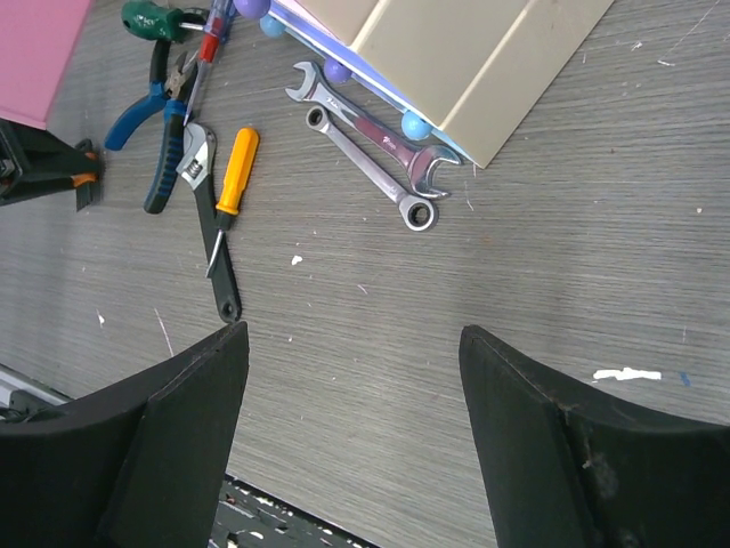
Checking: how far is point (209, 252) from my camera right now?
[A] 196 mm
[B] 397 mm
B
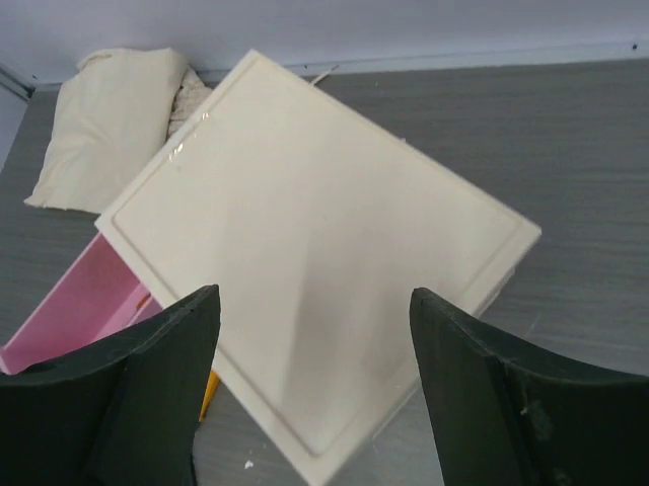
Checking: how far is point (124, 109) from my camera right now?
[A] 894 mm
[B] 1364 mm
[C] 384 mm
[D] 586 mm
D
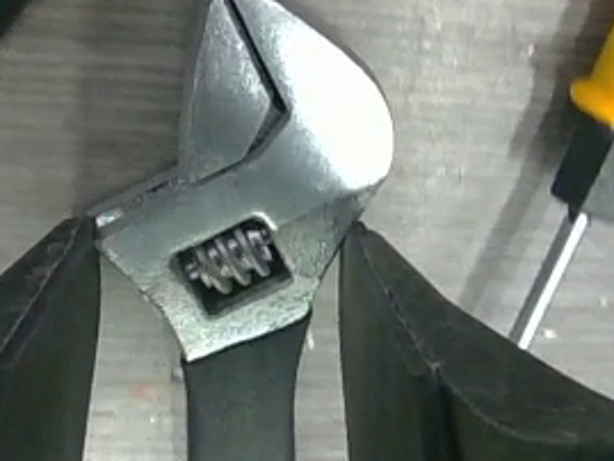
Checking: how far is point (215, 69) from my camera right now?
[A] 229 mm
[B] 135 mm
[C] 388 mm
B
